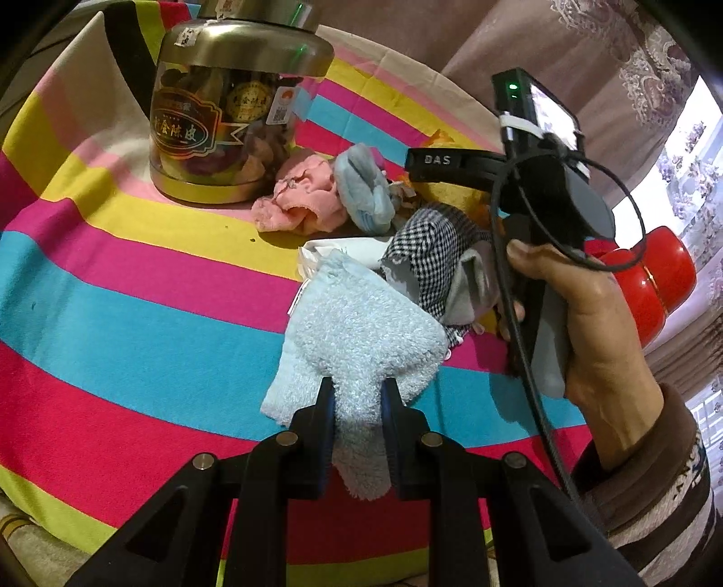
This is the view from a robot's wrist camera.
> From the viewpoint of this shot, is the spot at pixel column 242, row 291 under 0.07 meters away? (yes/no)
no
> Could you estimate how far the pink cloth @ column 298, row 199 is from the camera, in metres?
0.169 meters
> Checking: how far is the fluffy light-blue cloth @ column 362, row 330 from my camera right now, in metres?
0.135 meters
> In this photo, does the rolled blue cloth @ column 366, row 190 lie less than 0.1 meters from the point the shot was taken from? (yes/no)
no
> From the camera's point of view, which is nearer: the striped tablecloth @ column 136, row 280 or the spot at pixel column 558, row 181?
the spot at pixel column 558, row 181
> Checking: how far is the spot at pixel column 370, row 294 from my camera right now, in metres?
0.147 meters
